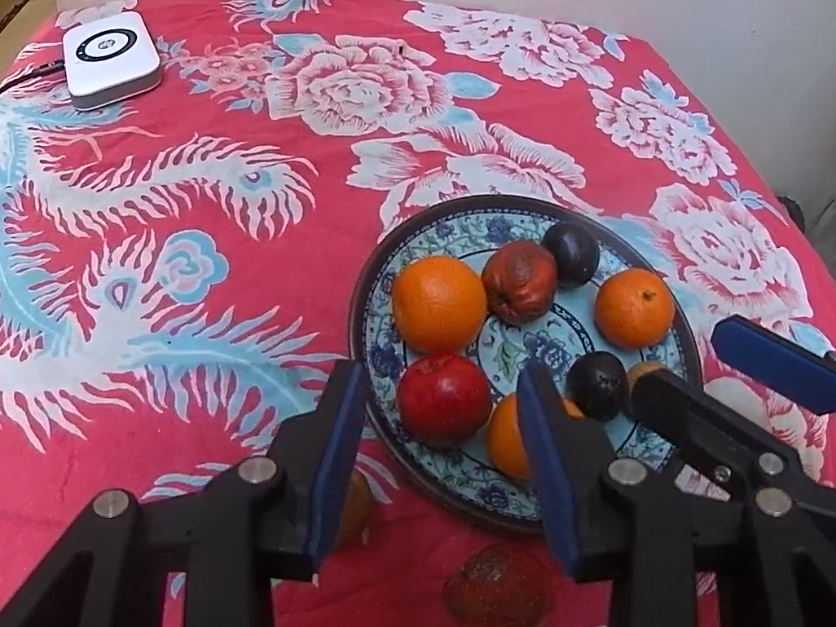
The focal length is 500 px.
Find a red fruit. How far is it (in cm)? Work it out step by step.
Location: (446, 402)
Endpoints: (435, 354), (453, 446)
Span in the image = √((453 − 435)² + (446 − 354)²) = 94 px
Physical span ≈ 3.0 cm
Depth = focal length × physical span / span in the image = 500 × 3.0 / 94 = 16.0 cm
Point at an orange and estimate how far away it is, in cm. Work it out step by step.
Location: (437, 295)
Endpoints: (392, 306), (486, 303)
Span in the image = √((486 − 392)² + (306 − 303)²) = 94 px
Physical span ≈ 3.2 cm
Depth = focal length × physical span / span in the image = 500 × 3.2 / 94 = 17.0 cm
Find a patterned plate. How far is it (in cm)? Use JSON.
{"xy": [468, 229], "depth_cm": 22.3}
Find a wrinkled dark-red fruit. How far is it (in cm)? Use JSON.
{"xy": [500, 593], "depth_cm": 11.3}
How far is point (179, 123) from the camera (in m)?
0.237
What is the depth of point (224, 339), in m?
0.173
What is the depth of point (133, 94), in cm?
24.4
